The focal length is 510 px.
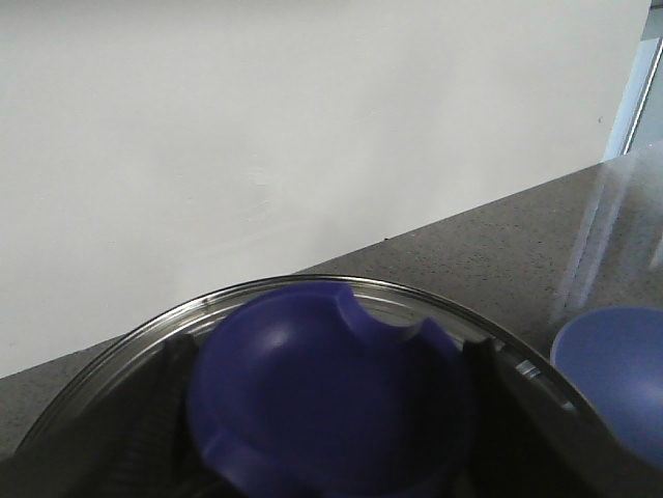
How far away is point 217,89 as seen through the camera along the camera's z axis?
353mm

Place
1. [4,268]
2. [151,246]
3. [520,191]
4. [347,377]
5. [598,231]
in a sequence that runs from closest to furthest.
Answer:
[347,377] → [4,268] → [151,246] → [598,231] → [520,191]

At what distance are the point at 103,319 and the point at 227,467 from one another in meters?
0.337

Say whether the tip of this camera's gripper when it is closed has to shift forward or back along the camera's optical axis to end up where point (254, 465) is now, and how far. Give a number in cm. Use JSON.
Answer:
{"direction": "back", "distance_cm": 2.0}

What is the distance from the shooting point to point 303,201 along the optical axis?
1.459 ft

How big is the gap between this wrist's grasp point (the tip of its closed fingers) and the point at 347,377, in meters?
0.006

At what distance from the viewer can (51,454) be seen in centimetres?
6.7

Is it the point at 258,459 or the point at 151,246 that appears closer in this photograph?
the point at 258,459

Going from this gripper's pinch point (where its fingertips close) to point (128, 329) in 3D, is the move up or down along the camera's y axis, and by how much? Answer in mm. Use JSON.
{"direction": "down", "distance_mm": 47}

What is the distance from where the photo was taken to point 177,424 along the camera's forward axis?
9.4 centimetres

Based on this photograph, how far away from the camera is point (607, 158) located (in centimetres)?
70.5

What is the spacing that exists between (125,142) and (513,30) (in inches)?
14.15

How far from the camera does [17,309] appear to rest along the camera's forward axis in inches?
13.89

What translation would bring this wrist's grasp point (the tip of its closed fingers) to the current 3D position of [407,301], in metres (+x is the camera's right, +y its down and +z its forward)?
(0.029, -0.005, 0.079)

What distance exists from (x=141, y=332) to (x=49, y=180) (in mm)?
192

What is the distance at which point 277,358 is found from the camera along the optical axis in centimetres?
12.1

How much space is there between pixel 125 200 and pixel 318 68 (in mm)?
170

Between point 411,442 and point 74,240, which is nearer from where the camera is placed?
point 411,442

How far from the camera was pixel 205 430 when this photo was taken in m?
0.097

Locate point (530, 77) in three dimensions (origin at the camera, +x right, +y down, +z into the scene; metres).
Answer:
(0.204, -0.155, 0.527)

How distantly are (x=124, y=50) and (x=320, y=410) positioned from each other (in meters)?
0.274

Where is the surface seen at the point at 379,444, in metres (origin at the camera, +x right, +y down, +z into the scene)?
(0.010, 0.045, 0.107)

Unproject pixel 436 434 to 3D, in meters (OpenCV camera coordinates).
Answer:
(0.022, 0.042, 0.106)

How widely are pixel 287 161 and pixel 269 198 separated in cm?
3.5

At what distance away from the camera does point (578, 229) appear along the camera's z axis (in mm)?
559

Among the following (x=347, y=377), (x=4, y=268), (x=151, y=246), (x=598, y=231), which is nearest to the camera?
(x=347, y=377)

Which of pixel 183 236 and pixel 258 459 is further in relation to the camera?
pixel 183 236
